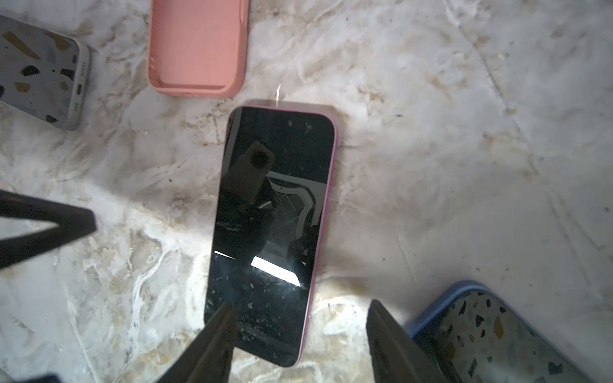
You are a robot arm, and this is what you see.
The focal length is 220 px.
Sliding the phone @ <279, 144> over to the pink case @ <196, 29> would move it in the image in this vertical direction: up.
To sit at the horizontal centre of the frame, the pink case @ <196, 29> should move right.
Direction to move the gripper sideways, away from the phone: right.
